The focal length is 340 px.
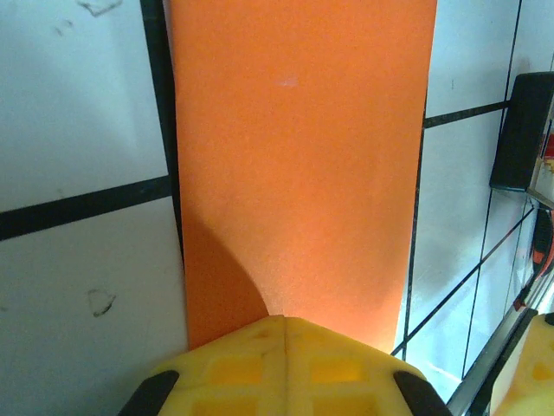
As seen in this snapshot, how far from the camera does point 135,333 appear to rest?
0.065 metres

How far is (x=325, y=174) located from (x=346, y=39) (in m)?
0.036

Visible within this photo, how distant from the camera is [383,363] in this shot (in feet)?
0.218

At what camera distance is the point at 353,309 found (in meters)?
0.121

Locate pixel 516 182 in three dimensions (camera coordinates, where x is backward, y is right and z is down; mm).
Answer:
(-192, 136, -16)

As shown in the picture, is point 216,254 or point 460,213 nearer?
point 216,254

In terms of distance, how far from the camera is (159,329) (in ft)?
0.226

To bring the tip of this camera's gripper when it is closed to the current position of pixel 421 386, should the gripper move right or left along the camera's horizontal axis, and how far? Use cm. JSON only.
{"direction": "right", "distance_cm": 2.4}

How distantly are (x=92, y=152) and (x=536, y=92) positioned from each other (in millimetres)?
227

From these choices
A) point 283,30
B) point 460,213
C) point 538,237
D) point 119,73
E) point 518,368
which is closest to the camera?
point 119,73

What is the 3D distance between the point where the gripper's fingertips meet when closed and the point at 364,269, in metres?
0.042

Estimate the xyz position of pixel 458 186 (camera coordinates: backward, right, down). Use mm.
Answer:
(-167, 90, -11)

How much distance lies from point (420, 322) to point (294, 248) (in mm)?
113

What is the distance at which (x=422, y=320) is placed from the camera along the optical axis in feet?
0.564

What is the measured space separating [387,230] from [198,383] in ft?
0.290

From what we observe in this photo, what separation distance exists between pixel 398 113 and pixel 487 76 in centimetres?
8.5

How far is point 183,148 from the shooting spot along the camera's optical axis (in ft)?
0.210

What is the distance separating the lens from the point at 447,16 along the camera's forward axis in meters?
0.124

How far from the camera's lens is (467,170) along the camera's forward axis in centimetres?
17.2

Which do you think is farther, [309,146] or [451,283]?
[451,283]

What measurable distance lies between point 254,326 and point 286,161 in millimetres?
41

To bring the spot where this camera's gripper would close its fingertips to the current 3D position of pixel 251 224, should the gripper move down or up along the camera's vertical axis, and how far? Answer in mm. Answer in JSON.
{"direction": "up", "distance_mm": 31}

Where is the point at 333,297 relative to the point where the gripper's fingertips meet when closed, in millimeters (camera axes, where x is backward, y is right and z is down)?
(-17, 17, -6)

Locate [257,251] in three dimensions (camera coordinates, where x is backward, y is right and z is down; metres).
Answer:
(-0.083, -0.004, 0.010)

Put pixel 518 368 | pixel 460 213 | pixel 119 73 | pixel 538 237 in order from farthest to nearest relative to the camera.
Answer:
pixel 538 237, pixel 460 213, pixel 518 368, pixel 119 73

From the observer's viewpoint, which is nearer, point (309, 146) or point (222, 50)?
point (222, 50)

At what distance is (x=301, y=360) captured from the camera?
0.069 meters
